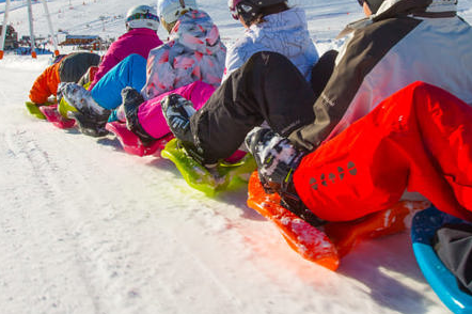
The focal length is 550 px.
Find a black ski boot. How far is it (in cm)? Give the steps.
Pixel: (279, 169)
Edges: (256, 127), (316, 226)
Size in the image = sqrt((316 - 256)^2 + (226 - 127)^2) = 116 px
True size: about 27.3 cm
Depth = focal length * true size / size in the image = 550 * 27.3 / 116 = 129.4 cm
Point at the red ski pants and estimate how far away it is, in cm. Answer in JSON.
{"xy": [459, 155], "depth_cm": 99.4}
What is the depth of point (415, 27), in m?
1.200
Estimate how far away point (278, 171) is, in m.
1.281
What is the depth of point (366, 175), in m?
1.066
